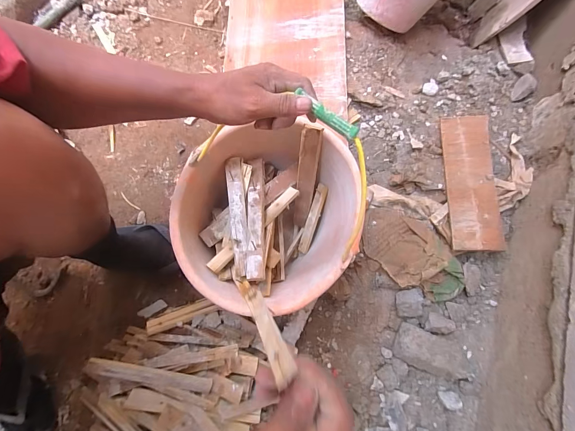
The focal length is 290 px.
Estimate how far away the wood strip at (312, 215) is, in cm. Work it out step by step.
Opposite edges: (324, 185), (300, 255)
True size ≈ 15.1 cm
Size in pixels = √((324 − 300)² + (255 − 185)²) = 74 px
Depth = focal length × true size / size in pixels = 290 × 15.1 / 74 = 59.2 cm
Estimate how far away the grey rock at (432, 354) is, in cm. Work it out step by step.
Opposite edges: (394, 340), (469, 368)
True size ≈ 15.2 cm
Size in pixels = √((469 − 394)² + (368 − 340)²) = 80 px
Depth = focal length × true size / size in pixels = 290 × 15.2 / 80 = 55.1 cm
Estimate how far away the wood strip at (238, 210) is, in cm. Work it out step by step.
Opposite edges: (233, 157), (241, 277)
True size ≈ 20.2 cm
Size in pixels = √((241 − 233)² + (277 − 157)²) = 120 px
Depth = focal length × true size / size in pixels = 290 × 20.2 / 120 = 48.8 cm
